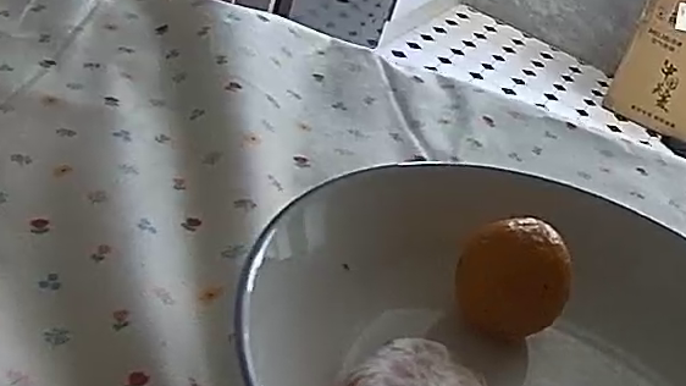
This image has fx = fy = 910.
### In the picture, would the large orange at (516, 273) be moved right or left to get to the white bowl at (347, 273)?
Left

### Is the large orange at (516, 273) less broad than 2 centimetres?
Nope

